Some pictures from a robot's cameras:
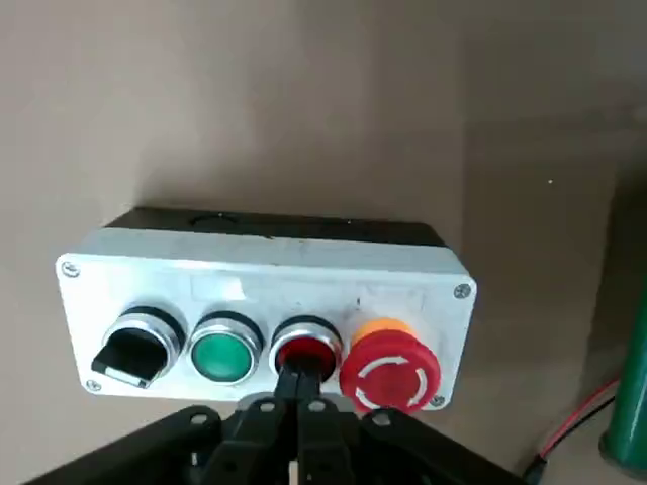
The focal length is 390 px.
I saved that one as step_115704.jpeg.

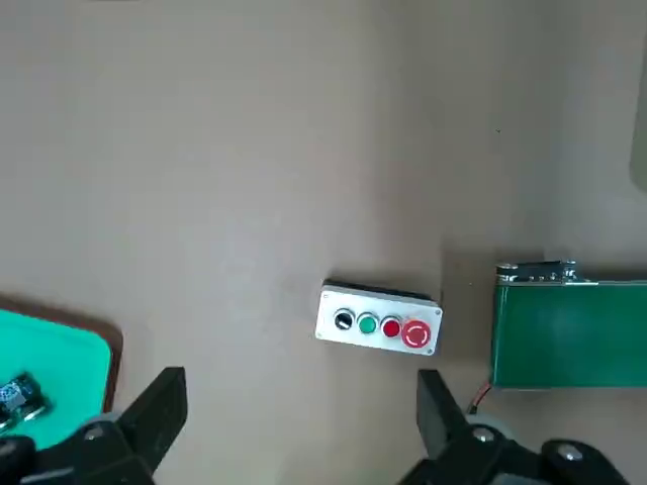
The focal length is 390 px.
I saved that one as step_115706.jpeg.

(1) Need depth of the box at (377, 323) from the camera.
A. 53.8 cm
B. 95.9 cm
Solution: A. 53.8 cm
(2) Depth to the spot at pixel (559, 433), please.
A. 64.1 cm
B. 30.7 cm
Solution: A. 64.1 cm
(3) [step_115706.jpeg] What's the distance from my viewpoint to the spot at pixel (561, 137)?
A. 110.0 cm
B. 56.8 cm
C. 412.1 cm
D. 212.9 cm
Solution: B. 56.8 cm
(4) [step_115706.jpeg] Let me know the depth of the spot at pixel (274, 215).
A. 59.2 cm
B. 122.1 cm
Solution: A. 59.2 cm
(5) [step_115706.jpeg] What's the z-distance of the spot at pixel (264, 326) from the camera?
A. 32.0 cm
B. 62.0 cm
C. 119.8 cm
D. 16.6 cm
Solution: B. 62.0 cm
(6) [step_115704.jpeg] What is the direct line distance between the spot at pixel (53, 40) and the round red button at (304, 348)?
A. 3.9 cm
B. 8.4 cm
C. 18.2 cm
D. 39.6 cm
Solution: C. 18.2 cm
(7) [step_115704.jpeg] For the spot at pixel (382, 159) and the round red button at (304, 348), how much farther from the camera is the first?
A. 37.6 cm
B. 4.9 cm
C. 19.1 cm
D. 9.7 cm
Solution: B. 4.9 cm
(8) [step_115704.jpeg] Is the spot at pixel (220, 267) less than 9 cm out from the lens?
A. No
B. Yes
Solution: A. No
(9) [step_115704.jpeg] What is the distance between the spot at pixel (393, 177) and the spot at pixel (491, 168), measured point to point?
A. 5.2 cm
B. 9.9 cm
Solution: A. 5.2 cm
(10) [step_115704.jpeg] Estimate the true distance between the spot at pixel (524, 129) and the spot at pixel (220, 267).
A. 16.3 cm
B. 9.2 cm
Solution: A. 16.3 cm
